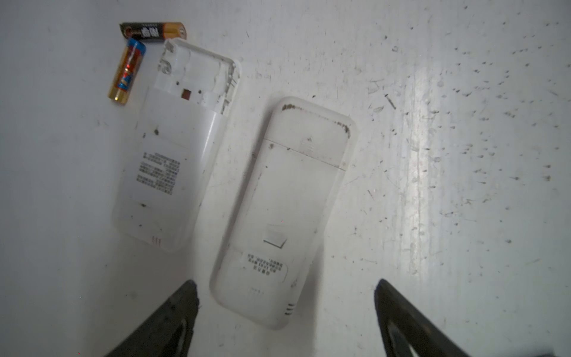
How far sideways must you move the gripper to be aligned with the white remote at pixel x=173, y=155?
(A) right: 6.9 centimeters (B) left: 6.9 centimeters
Answer: B
left or right for the gold battery at pixel x=127, y=72
(A) right (B) left
Answer: B
The black battery at pixel x=152, y=30: left or right of the hand?
(A) left (B) right
Answer: A
By how much should the gripper move forward to bring its tips level with the white remote at pixel x=173, y=155?
(A) 17.0 centimeters (B) 9.9 centimeters (C) 3.4 centimeters (D) 5.8 centimeters
Answer: D
i need the depth for the black battery at pixel x=152, y=30
(A) 9.4 centimeters (B) 13.6 centimeters
Answer: B
